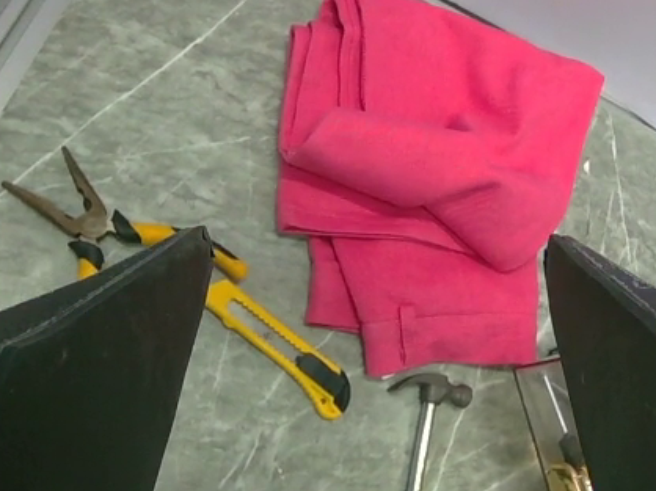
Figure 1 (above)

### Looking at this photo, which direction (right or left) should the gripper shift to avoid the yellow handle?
right

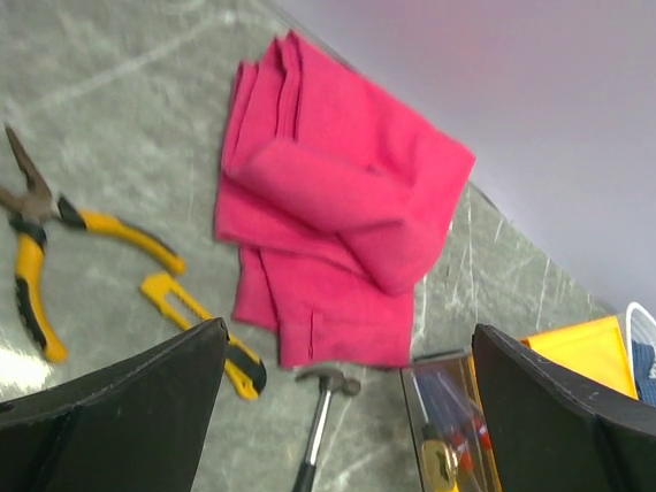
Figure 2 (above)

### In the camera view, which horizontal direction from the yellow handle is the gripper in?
right

